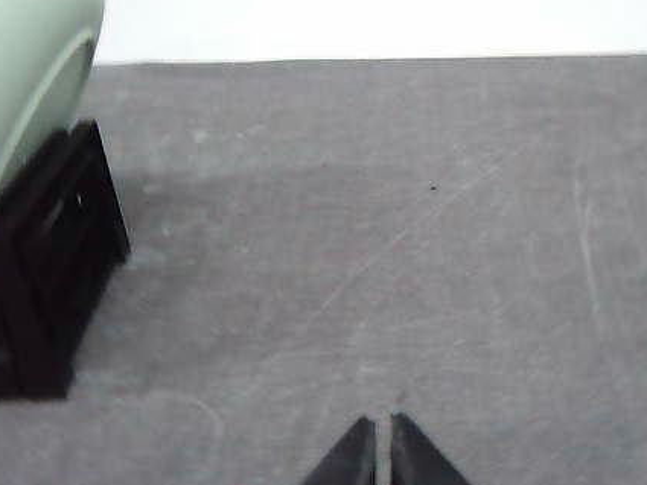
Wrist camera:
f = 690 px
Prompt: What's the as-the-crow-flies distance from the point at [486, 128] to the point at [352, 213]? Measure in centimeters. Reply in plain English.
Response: The point at [486, 128] and the point at [352, 213] sit about 16.2 cm from each other.

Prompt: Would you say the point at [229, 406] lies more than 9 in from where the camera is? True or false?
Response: true

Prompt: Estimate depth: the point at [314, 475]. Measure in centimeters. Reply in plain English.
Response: From where the picture was taken, the point at [314, 475] is about 9.9 cm away.

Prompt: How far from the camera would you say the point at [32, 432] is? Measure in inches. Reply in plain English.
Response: From where the picture was taken, the point at [32, 432] is about 11.2 in away.

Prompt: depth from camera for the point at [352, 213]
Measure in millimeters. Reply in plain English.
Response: From the viewpoint of this photo, the point at [352, 213] is 419 mm away.

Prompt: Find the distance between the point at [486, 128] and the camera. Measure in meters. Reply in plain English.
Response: The point at [486, 128] sits 0.519 m from the camera.

